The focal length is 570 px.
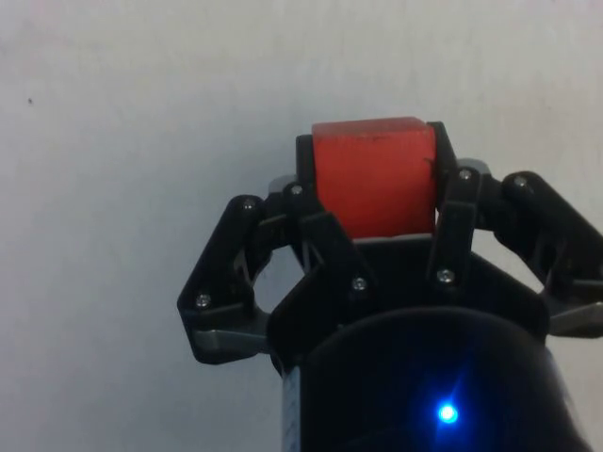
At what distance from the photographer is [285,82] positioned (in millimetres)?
379

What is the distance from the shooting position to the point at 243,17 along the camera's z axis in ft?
1.200

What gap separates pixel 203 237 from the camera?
425 millimetres

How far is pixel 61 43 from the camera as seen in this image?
377 mm

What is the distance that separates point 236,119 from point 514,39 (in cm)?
18.6

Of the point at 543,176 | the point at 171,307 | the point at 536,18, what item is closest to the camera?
the point at 536,18

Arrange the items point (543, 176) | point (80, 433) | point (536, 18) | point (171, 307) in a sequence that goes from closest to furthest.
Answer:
point (536, 18), point (543, 176), point (171, 307), point (80, 433)

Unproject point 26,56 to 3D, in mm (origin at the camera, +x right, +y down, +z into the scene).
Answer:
(-182, -118, 381)

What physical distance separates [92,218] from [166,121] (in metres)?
0.094

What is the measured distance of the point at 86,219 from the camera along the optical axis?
1.389 ft

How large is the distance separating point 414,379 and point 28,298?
1.357 feet

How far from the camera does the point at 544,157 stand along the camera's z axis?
0.391m

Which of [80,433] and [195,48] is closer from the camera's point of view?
[195,48]

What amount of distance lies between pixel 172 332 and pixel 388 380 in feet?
1.212

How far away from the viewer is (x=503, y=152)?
0.390 meters

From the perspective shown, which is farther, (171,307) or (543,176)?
(171,307)

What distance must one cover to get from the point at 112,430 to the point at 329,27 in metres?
0.376

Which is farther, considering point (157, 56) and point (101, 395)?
point (101, 395)

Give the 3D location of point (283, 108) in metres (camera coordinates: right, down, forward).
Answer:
(-0.014, -0.086, 0.386)

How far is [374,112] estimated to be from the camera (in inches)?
15.08

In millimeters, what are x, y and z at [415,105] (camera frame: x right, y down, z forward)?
(74, -86, 381)

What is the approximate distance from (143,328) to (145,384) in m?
0.055

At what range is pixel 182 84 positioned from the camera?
38.3cm
